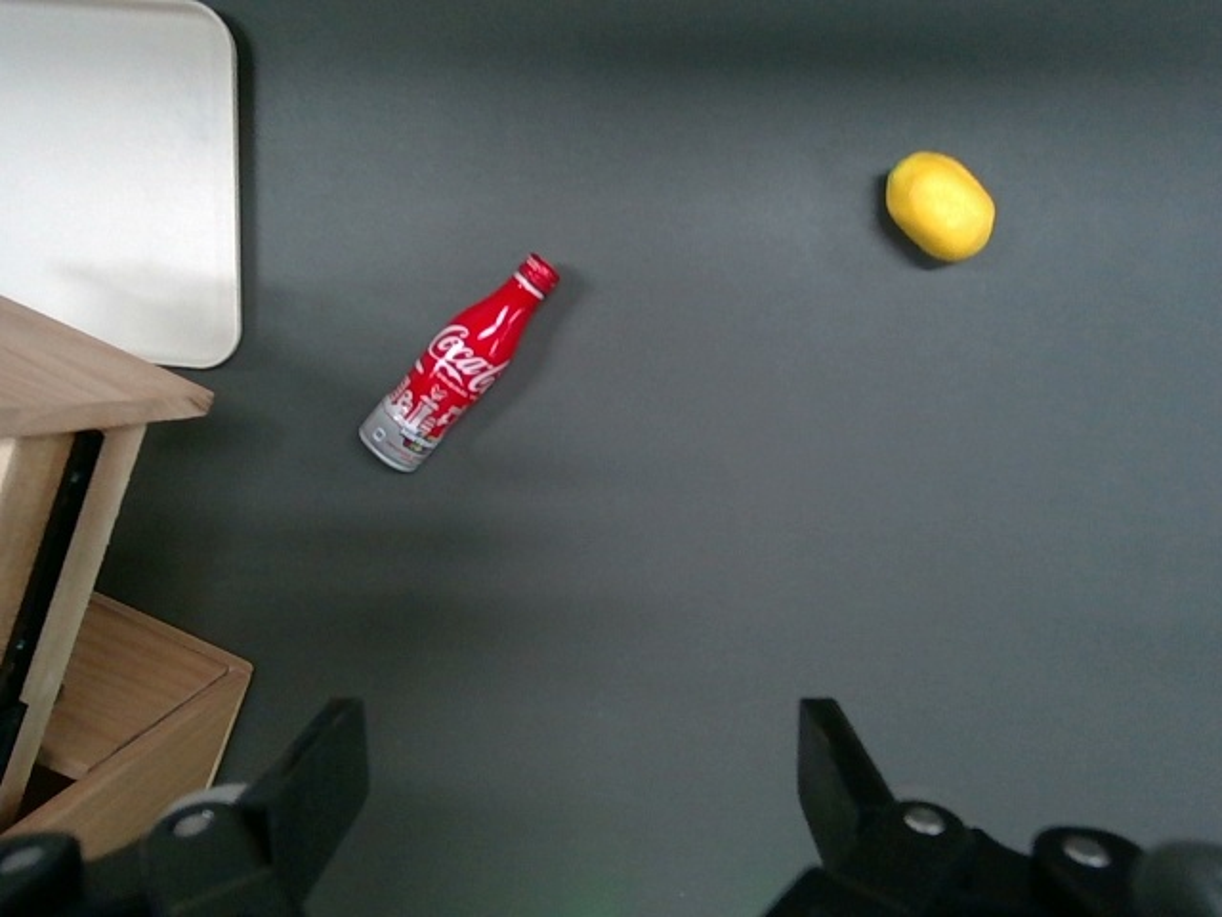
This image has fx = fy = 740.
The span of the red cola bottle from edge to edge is 6 cm.
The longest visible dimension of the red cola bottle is 20 cm.
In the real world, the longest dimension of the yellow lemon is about 8 cm.
